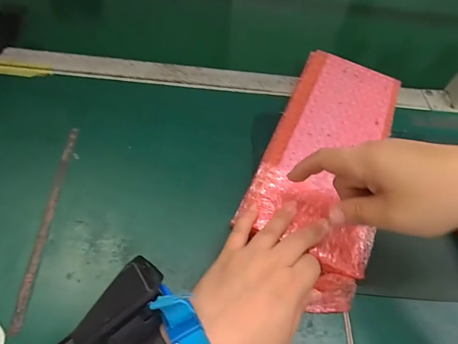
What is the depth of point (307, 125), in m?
0.350
